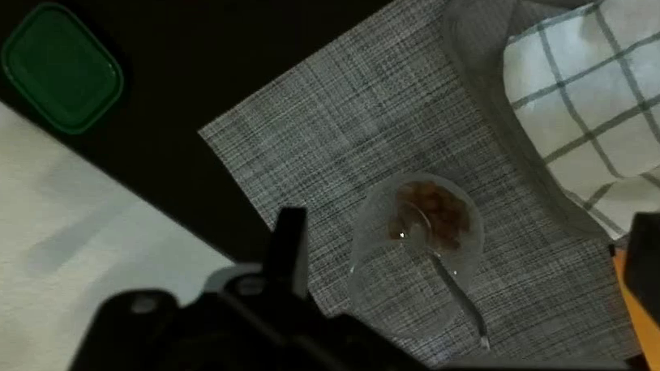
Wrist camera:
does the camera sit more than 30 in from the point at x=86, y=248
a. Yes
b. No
b
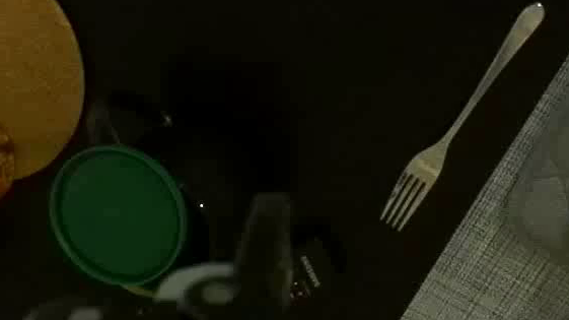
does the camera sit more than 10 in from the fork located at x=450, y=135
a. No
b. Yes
b
